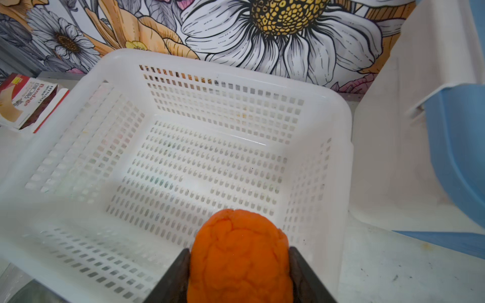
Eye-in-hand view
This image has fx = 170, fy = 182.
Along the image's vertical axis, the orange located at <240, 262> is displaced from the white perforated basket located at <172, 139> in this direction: down.
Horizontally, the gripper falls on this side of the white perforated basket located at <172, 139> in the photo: right
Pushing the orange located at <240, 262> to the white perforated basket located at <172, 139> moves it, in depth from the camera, farther
